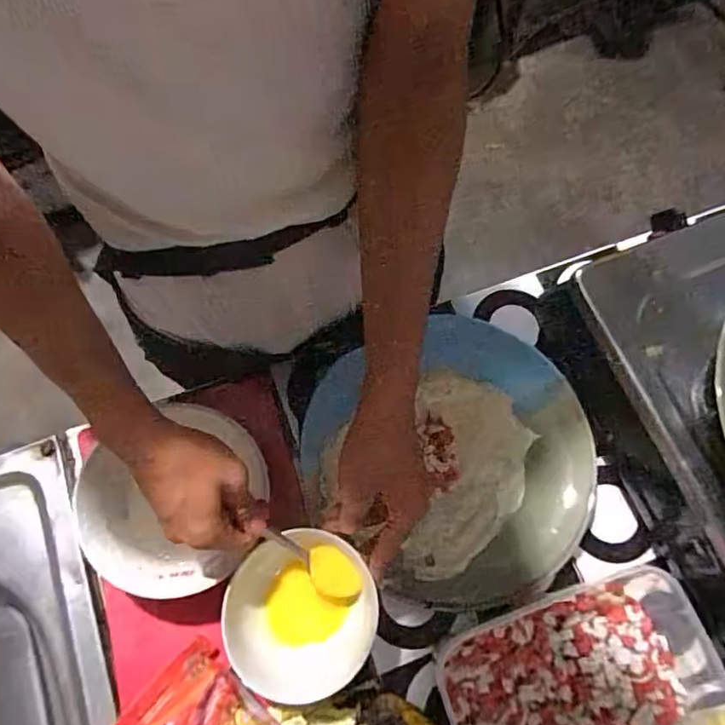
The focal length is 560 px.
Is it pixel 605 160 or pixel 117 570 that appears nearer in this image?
pixel 117 570

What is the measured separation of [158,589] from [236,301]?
238 mm

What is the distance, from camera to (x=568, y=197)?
5.425ft

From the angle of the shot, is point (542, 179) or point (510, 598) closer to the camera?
point (510, 598)

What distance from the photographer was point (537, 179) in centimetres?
170.1

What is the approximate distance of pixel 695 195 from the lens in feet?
5.304

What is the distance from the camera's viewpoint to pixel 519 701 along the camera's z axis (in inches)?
17.62

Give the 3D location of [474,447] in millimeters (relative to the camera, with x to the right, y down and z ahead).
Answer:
(103, 79, 523)

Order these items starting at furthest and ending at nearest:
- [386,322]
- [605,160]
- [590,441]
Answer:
[605,160]
[590,441]
[386,322]

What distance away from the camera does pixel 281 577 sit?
470mm

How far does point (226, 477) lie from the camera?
38.1 cm

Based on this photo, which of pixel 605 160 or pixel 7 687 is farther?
pixel 605 160

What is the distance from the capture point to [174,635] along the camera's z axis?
1.488ft

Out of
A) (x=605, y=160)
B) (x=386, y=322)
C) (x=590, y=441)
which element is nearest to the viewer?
(x=386, y=322)

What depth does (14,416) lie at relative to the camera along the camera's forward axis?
1341 mm

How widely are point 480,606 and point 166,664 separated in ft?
0.859

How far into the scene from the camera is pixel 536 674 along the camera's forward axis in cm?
44.5

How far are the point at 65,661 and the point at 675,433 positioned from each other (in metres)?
0.520

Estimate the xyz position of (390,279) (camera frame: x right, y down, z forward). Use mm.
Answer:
(20, -61, 408)

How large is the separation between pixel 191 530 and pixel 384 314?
0.202 m

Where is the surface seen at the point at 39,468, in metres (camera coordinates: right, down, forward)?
(-0.294, 0.097, 0.498)

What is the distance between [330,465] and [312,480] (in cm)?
2.1

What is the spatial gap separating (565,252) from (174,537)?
153.6 centimetres
